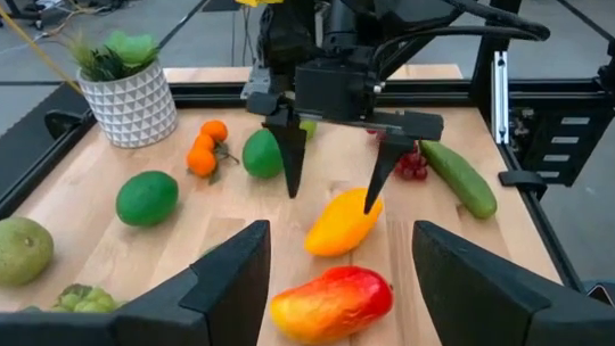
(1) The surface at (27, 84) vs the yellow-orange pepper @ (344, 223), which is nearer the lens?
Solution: The yellow-orange pepper @ (344, 223), by the look of it.
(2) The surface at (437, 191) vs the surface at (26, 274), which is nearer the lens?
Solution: The surface at (26, 274), by the look of it.
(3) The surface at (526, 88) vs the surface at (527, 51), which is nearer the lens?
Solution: The surface at (526, 88), by the look of it.
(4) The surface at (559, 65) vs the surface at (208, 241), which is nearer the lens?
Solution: The surface at (208, 241), by the look of it.
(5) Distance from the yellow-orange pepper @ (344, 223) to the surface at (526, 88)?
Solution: 49.9 cm
